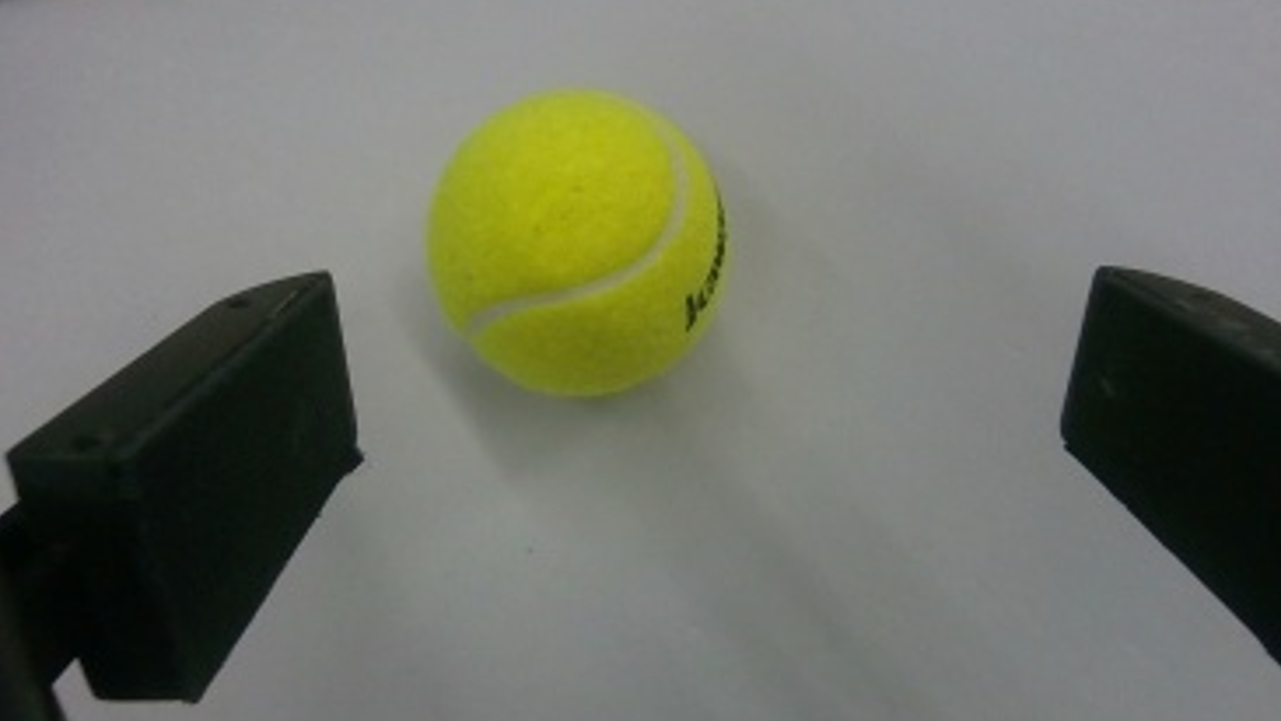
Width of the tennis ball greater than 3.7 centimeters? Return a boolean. true
